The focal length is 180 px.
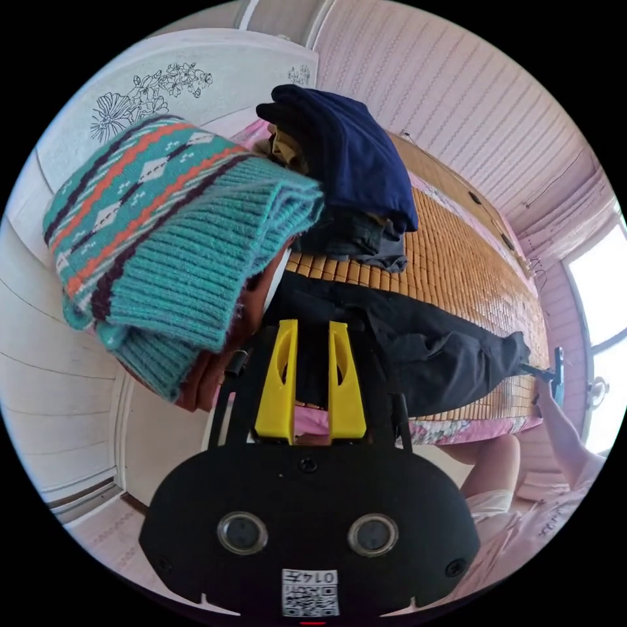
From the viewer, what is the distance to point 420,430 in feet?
1.00

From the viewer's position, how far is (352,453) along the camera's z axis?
0.159 ft

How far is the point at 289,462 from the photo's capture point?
46 millimetres

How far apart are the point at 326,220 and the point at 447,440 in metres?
0.55

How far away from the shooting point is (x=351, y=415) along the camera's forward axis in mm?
66

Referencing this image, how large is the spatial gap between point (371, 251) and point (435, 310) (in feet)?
0.66

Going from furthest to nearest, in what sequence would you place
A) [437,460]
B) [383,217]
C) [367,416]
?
[437,460], [383,217], [367,416]

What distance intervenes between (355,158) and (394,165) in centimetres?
6.3

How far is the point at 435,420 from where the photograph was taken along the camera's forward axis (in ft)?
1.01

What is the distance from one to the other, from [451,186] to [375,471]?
150.3 cm

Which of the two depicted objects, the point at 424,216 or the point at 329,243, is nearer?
the point at 329,243

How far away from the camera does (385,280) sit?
0.38 meters

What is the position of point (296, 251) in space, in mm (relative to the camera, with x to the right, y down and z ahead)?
(-38, -133, 346)

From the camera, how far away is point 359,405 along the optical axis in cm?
6.9

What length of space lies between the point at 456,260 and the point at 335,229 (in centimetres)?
51.0

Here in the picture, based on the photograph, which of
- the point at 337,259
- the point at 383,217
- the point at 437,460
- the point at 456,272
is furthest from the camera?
the point at 437,460

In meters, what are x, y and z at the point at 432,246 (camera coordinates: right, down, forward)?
(0.366, -0.228, 0.479)

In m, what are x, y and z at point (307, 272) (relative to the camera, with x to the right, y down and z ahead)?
(-0.016, -0.092, 0.347)

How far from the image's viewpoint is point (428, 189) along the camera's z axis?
660 mm

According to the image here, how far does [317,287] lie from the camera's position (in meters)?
0.33

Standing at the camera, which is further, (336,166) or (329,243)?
(329,243)

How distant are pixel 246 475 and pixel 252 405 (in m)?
0.03

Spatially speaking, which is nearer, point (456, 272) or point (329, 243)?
point (329, 243)
